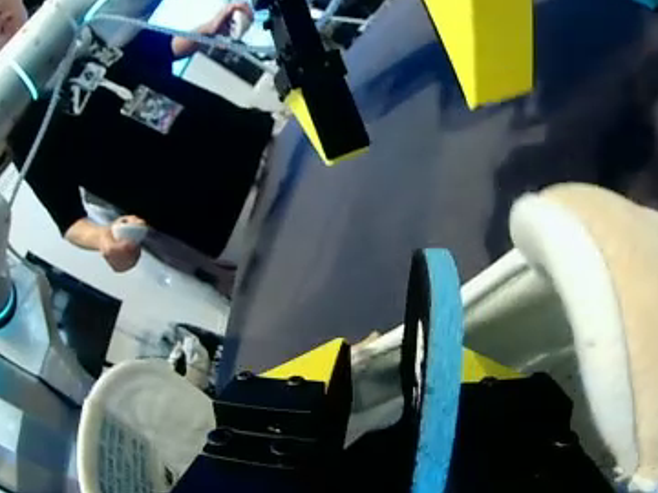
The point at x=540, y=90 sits 22 cm from the camera.
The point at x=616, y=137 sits 15 cm from the camera.
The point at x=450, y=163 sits 28 cm from the camera.
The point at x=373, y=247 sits 32 cm from the camera.
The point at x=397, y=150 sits 36 cm from the camera.
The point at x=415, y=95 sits 38 cm from the camera.
